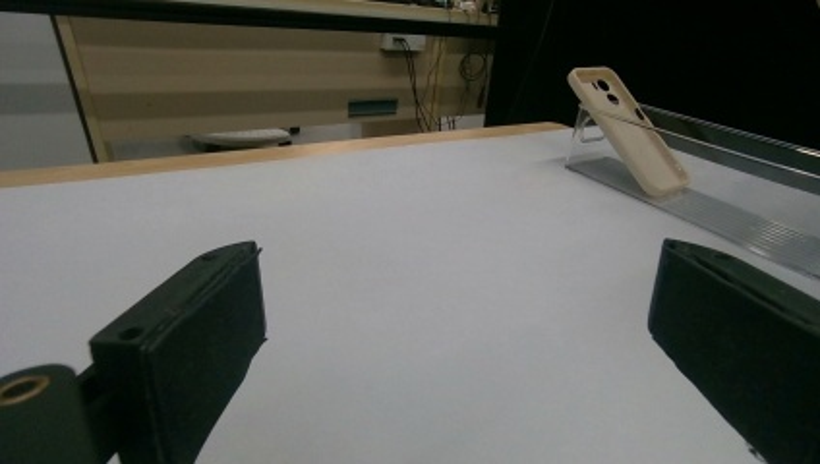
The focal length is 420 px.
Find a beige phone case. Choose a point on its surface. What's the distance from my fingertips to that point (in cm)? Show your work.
Where the fingertips would meet: at (446, 259), depth ≈ 11.4 cm
Beige phone case: at (641, 149), depth ≈ 44.1 cm
Ahead = object depth − fingertip depth = 44.1 − 11.4 = 32.7 cm
Right of the fingertips ≈ 23.3 cm
Down from the fingertips ≈ -9.5 cm
Total distance = √(ahead² + right² + down²) = √(32.7² + 23.3² + (-9.5)²) = 41.3 cm
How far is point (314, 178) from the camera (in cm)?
39.4
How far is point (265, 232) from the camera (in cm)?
30.2
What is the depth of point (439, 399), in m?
0.191
